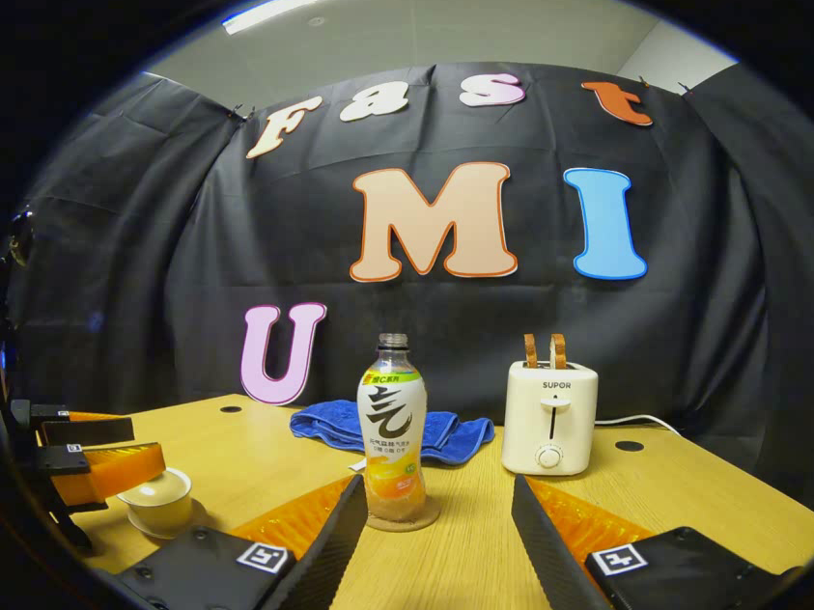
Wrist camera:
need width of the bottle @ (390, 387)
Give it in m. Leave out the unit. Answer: 0.056
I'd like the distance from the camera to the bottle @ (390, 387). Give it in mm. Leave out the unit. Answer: 258
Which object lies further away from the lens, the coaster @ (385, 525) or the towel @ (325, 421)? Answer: towel
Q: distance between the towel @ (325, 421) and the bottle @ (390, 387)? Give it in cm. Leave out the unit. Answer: 34.5
